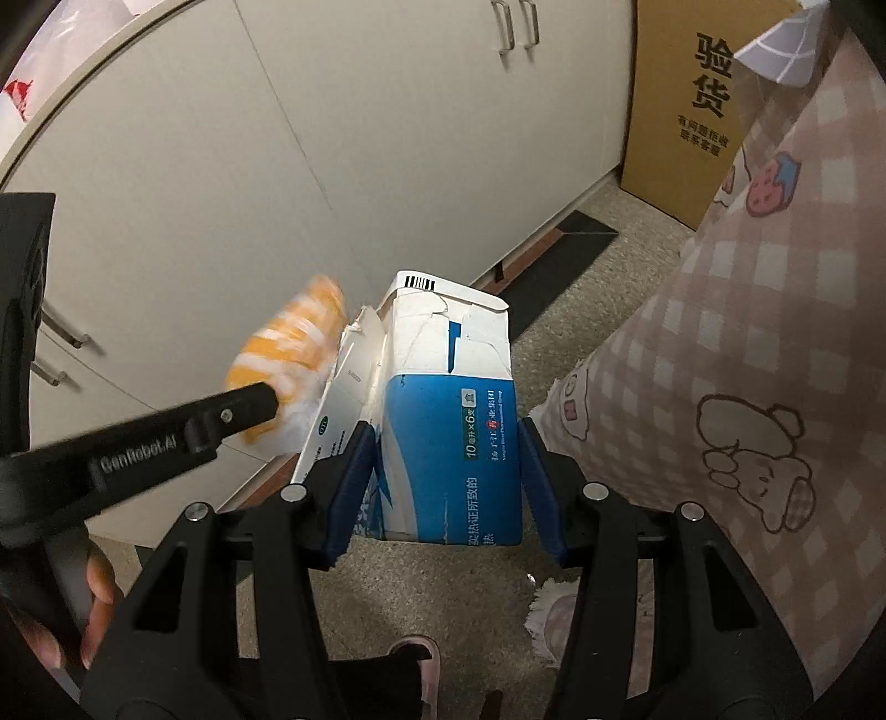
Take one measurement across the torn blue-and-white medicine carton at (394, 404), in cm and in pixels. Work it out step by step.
True size ≈ 7.0 cm
Edge pixels: (322, 399), (516, 414)
Size in pixels = √((516 - 322)² + (414 - 399)²) = 195 px
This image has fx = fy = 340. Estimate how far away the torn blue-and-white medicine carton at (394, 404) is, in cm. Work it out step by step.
Distance = focal length × true size / size in pixels = 340 × 7.0 / 195 = 12.2 cm
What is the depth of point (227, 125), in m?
0.239
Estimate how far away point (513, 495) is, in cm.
10.3
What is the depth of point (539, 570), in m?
0.493
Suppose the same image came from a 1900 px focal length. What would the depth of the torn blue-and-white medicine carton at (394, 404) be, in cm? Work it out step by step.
Distance = focal length × true size / size in pixels = 1900 × 7.0 / 195 = 68.2 cm
